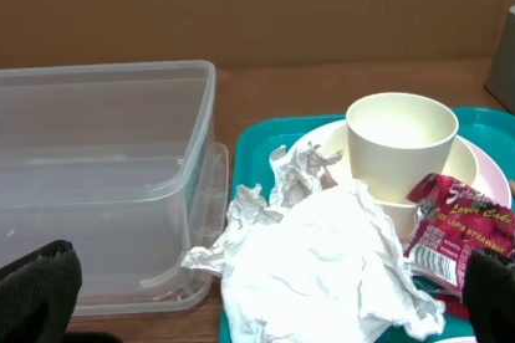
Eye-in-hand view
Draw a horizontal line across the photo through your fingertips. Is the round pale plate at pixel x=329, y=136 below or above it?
above
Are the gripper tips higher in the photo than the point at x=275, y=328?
yes
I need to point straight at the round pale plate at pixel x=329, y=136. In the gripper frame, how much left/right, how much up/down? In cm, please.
right 5.5, down 11.9
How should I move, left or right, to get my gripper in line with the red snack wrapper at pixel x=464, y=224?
right
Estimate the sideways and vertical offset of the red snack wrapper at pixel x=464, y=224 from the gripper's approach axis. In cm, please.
right 12.3, down 10.2
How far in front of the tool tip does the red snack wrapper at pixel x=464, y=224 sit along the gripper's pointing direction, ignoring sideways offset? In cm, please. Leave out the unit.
13.2
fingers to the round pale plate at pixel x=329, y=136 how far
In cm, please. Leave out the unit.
31.2
